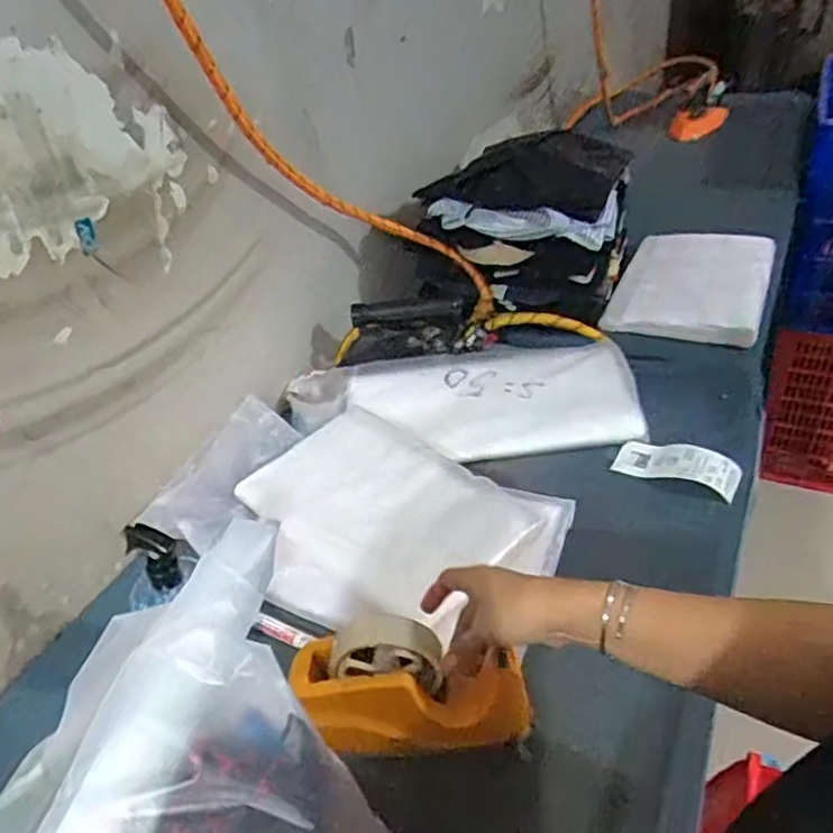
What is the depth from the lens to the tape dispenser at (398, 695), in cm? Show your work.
Opposite edges: (296, 695), (529, 695)
Physical size across the view ≈ 19.0 cm
Apparent size = 529 - 296 = 233 px
Focal length ≈ 700 px
Distance from the camera = focal length · physical size / apparent size = 700 · 19.0 / 233 = 57.1 cm
